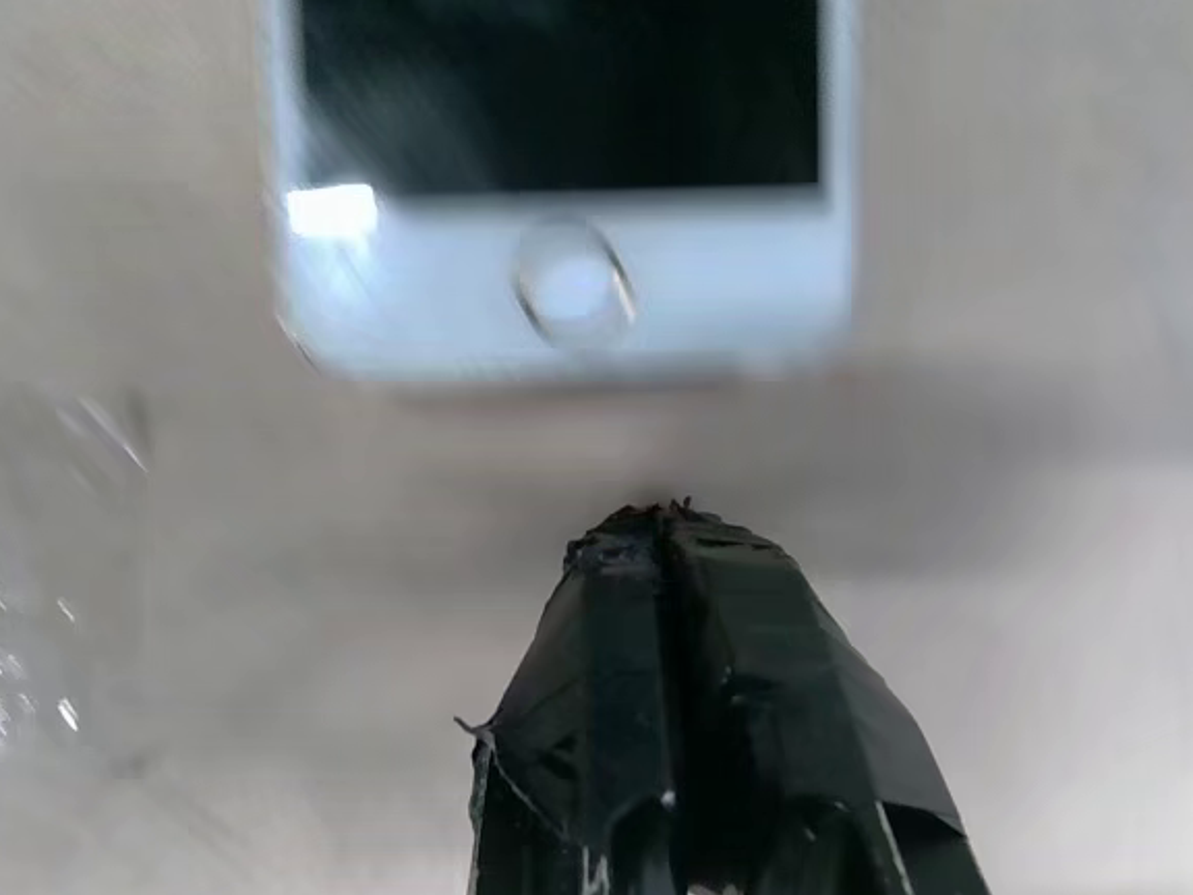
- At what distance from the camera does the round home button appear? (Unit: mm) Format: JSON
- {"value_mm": 85}
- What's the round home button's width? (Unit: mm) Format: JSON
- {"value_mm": 11}
